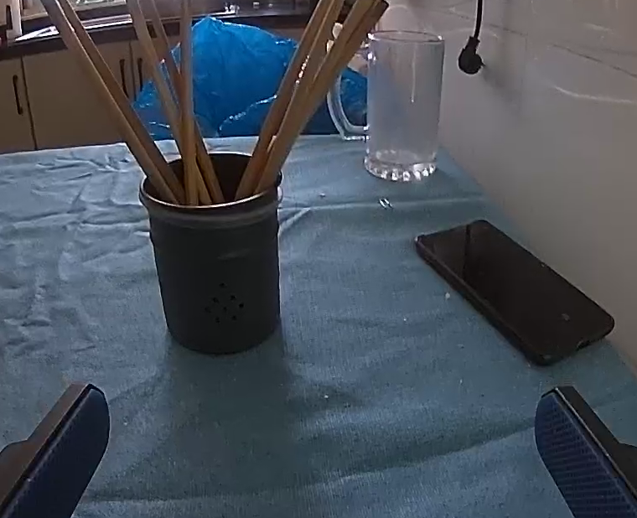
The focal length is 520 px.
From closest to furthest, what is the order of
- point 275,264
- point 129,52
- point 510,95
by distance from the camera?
1. point 275,264
2. point 510,95
3. point 129,52

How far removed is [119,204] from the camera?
47.6 centimetres

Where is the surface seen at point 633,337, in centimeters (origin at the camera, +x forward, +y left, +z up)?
(43.5, -30.9, -8.0)

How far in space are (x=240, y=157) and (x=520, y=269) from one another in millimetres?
223

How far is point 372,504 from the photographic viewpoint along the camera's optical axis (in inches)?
8.59

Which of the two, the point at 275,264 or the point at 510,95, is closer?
the point at 275,264

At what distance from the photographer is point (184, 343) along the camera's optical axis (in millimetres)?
308

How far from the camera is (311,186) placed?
513 millimetres

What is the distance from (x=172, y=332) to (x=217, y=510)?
5.12 inches

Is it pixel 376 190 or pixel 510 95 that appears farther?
pixel 510 95

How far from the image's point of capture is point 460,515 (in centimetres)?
21.0

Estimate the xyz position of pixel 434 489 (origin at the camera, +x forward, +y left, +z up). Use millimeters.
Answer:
(223, -55, -110)

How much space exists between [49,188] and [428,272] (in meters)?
0.41

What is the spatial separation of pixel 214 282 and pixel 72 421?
19.1 cm

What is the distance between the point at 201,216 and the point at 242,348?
91 mm

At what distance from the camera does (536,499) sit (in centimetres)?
21.3

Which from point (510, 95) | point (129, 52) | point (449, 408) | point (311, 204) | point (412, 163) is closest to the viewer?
point (449, 408)

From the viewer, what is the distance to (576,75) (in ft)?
1.61

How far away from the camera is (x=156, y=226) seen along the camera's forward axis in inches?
10.46

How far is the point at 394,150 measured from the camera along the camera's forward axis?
0.53 meters

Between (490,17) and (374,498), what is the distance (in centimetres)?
67.8

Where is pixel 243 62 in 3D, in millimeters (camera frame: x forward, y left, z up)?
(853, 133, 344)

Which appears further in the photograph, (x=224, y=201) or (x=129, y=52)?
(x=129, y=52)
